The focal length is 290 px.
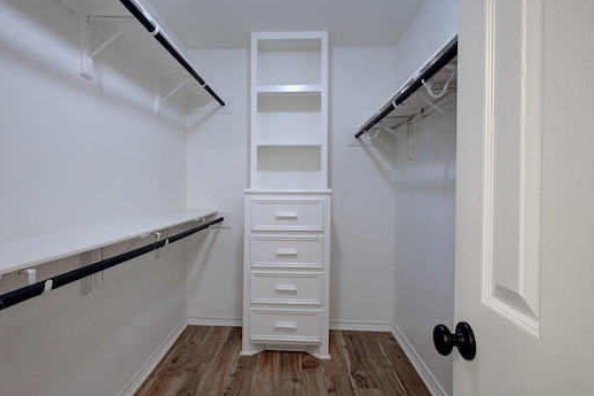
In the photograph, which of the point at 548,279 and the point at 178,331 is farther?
the point at 178,331

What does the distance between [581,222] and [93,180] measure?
57.3 inches

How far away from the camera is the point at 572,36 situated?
0.34m

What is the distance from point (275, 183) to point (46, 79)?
1550 millimetres

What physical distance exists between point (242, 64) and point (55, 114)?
5.19ft

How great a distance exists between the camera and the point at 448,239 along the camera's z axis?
1503 millimetres

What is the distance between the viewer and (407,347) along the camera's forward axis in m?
1.99

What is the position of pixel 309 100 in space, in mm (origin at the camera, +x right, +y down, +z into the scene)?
(85, -784, 2289)

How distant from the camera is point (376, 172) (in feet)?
7.57

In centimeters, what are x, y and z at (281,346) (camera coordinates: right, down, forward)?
(-12, 101, 195)

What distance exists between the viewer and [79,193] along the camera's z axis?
1.09 meters

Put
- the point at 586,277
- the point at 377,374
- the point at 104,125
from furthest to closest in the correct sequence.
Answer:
the point at 377,374 > the point at 104,125 > the point at 586,277

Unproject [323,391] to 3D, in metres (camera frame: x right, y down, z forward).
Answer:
(0.14, 1.06, 1.59)

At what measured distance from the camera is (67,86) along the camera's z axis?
3.39 ft

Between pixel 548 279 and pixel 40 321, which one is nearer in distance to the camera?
pixel 548 279

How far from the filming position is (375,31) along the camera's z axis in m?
2.07

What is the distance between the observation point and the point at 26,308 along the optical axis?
87cm

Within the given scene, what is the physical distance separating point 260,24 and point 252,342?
7.16ft

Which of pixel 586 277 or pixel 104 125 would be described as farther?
pixel 104 125

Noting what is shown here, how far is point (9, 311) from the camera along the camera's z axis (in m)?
0.81

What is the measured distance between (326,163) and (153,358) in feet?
5.52

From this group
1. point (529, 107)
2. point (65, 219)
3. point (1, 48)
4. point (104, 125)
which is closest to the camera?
point (529, 107)

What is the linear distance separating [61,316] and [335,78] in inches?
88.4
